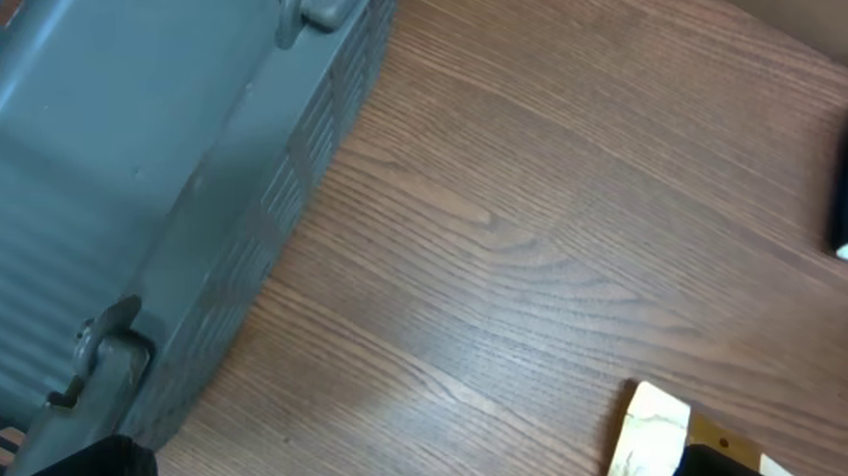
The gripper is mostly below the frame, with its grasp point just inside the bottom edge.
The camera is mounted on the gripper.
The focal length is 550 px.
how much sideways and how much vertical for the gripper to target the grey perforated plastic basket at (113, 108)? Move 219 millimetres to the left and 7 millimetres up to align with the grey perforated plastic basket.
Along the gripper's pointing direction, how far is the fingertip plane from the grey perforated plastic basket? 342 millimetres forward.
